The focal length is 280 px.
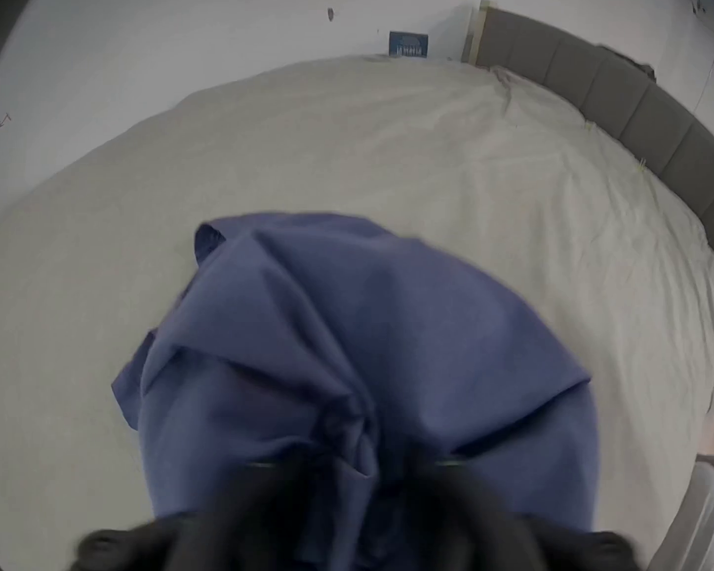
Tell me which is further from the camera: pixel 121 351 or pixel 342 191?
pixel 342 191

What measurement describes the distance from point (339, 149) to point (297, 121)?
11.9cm

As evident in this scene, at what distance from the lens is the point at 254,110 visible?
1.381ft

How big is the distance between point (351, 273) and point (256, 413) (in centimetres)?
8.3

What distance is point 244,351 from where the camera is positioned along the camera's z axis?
0.388ft

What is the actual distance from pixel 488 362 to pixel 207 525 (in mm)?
142

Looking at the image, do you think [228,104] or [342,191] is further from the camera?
[228,104]

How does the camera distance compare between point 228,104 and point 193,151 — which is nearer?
point 193,151

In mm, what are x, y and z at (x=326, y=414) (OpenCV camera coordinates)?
(-15, 62, 125)

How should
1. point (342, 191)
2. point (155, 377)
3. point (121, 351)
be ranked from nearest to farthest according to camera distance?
point (155, 377) < point (121, 351) < point (342, 191)

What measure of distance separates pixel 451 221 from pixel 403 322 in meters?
0.173

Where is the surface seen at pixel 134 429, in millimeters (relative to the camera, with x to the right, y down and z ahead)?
(-155, 93, 134)

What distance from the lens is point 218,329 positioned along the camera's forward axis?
0.119 metres

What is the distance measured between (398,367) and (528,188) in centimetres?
33.9

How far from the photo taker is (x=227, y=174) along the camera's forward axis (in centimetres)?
29.5

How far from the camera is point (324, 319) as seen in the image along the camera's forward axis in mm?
141

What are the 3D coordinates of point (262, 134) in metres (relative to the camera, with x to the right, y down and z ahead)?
(-0.133, -0.221, 0.356)

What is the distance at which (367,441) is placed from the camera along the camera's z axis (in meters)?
0.120

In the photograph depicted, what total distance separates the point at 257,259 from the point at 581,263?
33.9 centimetres

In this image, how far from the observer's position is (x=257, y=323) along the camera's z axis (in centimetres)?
12.4

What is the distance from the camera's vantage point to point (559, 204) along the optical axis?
0.319 meters

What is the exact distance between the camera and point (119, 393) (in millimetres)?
152

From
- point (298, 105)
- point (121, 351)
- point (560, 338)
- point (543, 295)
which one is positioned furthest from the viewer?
point (298, 105)
